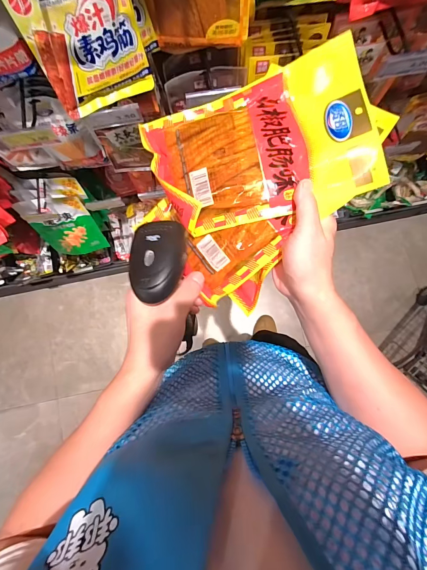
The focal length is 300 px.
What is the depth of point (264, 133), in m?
0.334
